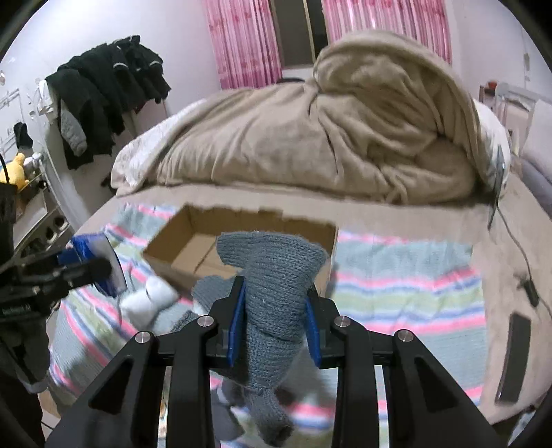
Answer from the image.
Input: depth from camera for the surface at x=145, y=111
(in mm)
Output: 1452 millimetres
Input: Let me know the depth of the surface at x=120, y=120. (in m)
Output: 1.24 metres
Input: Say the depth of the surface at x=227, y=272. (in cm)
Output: 30 centimetres
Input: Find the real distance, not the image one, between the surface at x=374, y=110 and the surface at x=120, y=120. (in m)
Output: 1.80 metres
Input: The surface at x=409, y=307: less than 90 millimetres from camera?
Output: no
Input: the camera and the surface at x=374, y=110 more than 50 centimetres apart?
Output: no
